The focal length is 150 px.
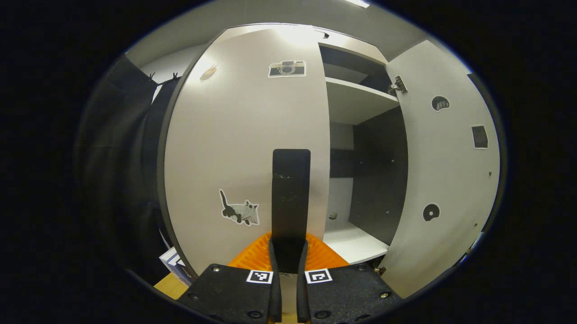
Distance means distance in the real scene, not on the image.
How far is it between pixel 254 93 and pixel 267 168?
0.352 ft

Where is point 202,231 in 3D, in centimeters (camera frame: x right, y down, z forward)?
(-11.3, 10.2, 14.7)

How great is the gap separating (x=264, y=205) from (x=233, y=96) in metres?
0.156

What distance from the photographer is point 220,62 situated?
0.153 metres

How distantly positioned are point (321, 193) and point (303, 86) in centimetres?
15.3

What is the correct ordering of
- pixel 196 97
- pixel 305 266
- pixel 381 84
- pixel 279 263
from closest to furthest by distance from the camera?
pixel 305 266 < pixel 279 263 < pixel 196 97 < pixel 381 84

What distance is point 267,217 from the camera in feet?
0.511

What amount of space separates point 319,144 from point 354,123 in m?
0.411

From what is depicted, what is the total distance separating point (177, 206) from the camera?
14.3 centimetres

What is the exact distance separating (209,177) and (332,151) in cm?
42.2

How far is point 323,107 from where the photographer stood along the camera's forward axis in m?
0.162

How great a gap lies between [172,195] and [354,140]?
0.560m

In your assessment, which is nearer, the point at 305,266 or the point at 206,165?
the point at 305,266

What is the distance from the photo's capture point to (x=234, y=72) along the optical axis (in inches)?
6.10

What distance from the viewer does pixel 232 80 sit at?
155 mm

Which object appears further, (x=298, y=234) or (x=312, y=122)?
(x=312, y=122)

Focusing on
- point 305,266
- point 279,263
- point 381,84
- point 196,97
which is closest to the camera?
point 305,266

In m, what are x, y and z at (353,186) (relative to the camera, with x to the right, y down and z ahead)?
(0.251, 0.100, 0.502)

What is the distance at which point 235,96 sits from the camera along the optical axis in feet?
0.507

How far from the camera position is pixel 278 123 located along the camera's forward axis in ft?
0.517

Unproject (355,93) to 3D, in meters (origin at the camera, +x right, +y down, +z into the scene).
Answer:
(0.158, -0.187, 0.271)

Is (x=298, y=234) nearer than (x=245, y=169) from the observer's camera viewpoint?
Yes

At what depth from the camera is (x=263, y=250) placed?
9.9 centimetres
